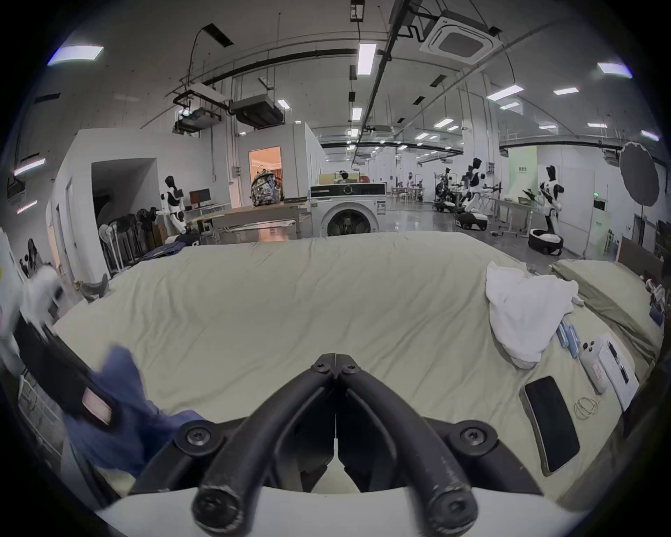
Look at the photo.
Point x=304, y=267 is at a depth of 64.9 cm.
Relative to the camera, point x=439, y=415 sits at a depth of 18.8 cm.
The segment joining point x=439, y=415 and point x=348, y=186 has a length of 146.6 cm.
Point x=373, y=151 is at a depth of 656.4 cm.
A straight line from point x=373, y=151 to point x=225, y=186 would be 533.5 cm long.
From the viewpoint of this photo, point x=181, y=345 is 32.0 cm away.
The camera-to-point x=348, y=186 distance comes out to 141.3 cm.
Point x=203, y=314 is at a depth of 42.1 cm.
